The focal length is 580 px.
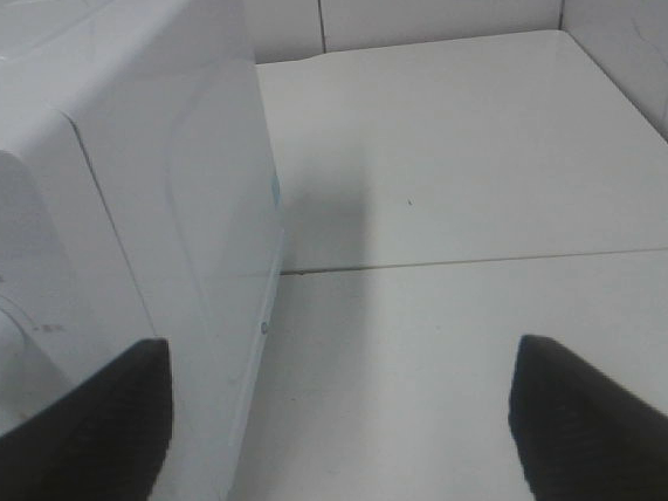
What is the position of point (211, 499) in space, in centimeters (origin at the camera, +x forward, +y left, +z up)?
(30.3, 6.2, -12.5)

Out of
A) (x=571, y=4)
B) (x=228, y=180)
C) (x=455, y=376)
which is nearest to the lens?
(x=228, y=180)

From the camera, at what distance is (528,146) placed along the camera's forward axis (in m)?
0.64

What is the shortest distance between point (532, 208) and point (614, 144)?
15.8 centimetres

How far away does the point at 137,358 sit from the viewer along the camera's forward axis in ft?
0.34

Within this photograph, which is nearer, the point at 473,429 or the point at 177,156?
the point at 177,156

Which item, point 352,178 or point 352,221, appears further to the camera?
point 352,178

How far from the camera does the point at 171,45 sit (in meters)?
0.27

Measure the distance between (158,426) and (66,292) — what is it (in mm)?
100

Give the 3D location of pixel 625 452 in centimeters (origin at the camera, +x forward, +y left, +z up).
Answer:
(8.1, -3.9, -2.7)

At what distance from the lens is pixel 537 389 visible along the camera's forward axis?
108 millimetres

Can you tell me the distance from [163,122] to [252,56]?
196 millimetres

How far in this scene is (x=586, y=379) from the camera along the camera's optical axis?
0.10 metres

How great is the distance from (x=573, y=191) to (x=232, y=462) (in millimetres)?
402

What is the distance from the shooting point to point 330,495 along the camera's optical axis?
0.34 m

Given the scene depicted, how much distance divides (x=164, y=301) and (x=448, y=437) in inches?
7.98

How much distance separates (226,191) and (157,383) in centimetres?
24.7

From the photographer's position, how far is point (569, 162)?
1.972 ft

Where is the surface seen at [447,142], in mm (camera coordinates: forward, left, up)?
(667, -131, 125)

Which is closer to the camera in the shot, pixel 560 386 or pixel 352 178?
pixel 560 386

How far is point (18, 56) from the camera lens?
234mm

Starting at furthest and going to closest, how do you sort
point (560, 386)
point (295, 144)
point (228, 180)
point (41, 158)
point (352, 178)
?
point (295, 144) → point (352, 178) → point (228, 180) → point (41, 158) → point (560, 386)

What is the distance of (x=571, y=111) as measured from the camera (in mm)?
694
